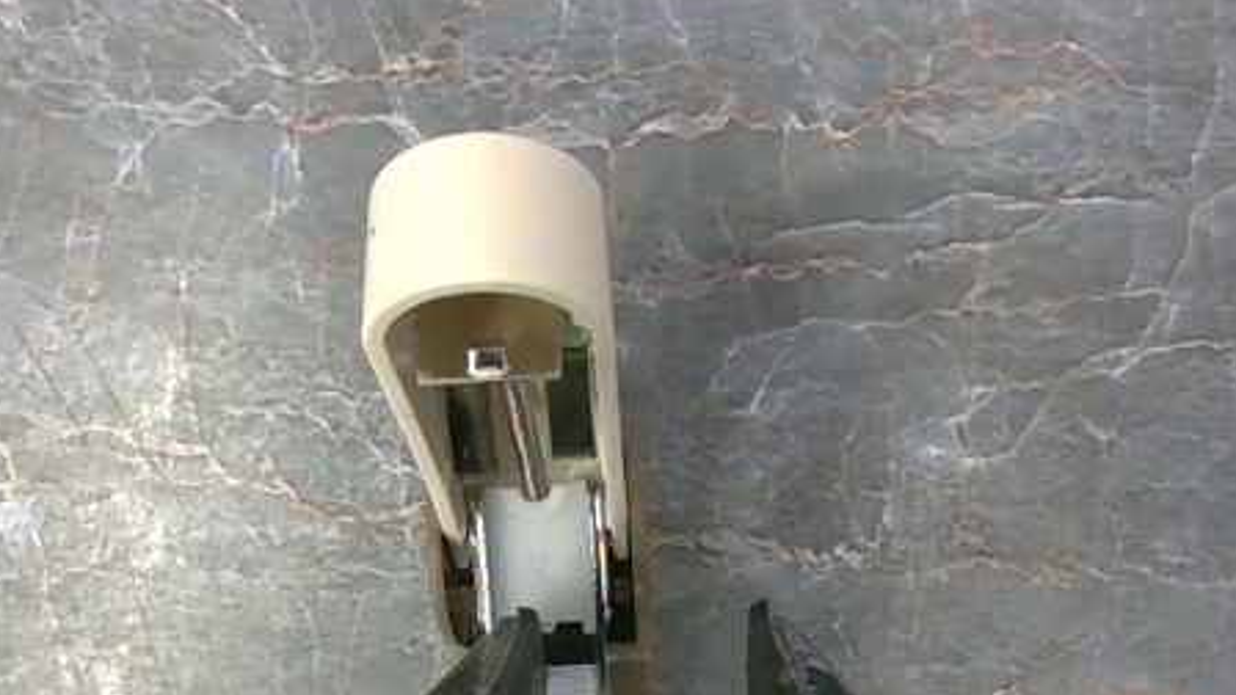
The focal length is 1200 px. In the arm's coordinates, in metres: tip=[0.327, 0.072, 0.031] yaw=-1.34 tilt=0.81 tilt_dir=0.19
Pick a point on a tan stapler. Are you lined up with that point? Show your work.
Tan stapler: at (486, 288)
Where the gripper would land if it went straight down: (643, 639)
Gap right in the picture ≈ -0.015 m
Gap up in the picture ≈ 0.038 m
Picture right, in the arm's axes = (cos(yaw), sin(yaw)) = (cos(-1.34), sin(-1.34)) = (0.229, -0.973)
Picture up, in the arm's axes = (-sin(yaw), cos(yaw)) = (0.973, 0.229)
Move = gap right × picture right + gap up × picture up = -0.015 × (0.229, -0.973) + 0.038 × (0.973, 0.229) = (0.034, 0.023) m
Target = tip + move = (0.327, 0.072) + (0.034, 0.023) = (0.361, 0.095) m
Distance to move = √(0.034² + 0.023²) = 0.041 m
Lined up (within 0.02 m)? 0.041 ≥ 0.02, so no
